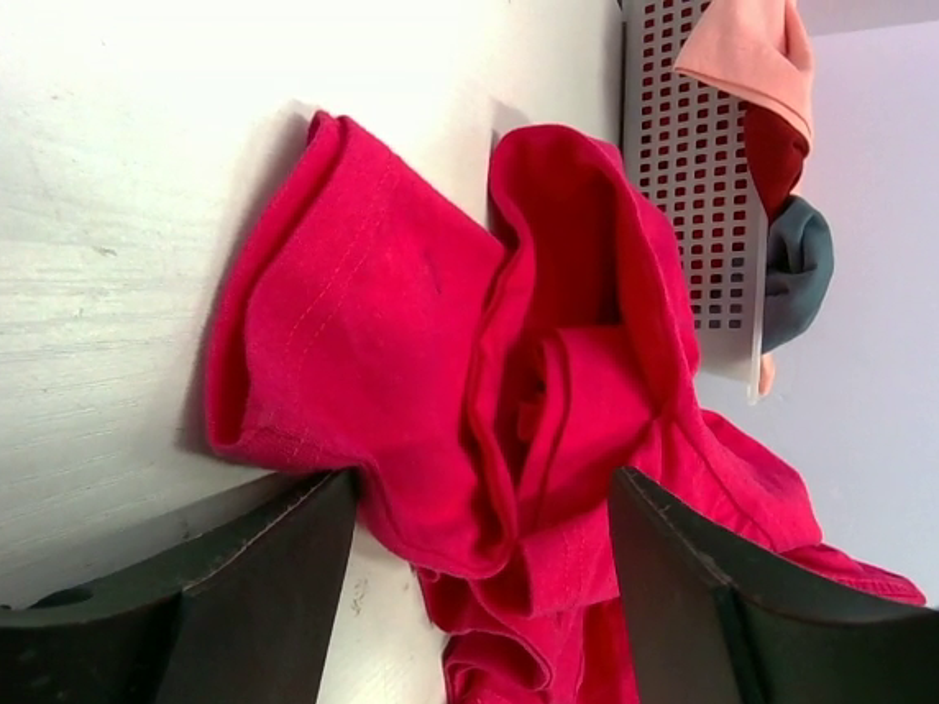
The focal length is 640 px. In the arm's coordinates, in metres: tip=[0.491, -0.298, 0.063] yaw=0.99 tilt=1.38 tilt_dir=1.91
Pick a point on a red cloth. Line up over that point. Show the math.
Red cloth: pixel (775, 148)
Going straight down, the gripper lands at: (387, 473)
Gap right in the image ≈ 0.275 m
Gap up in the image ≈ 0.176 m
Image right, in the arm's axes = (cos(yaw), sin(yaw)) = (cos(0.99), sin(0.99)) = (0.549, 0.836)
Image up, in the arm's axes = (-sin(yaw), cos(yaw)) = (-0.836, 0.549)
Move = gap right × image right + gap up × image up = 0.275 × (0.549, 0.836) + 0.176 × (-0.836, 0.549) = (0.004, 0.327) m
Goal = tip + move = (0.491, -0.298) + (0.004, 0.327) = (0.495, 0.029) m
Distance to move = √(0.004² + 0.327²) = 0.327 m
Lined up before moving (within 0.02 m)? 0.327 ≥ 0.02, so no
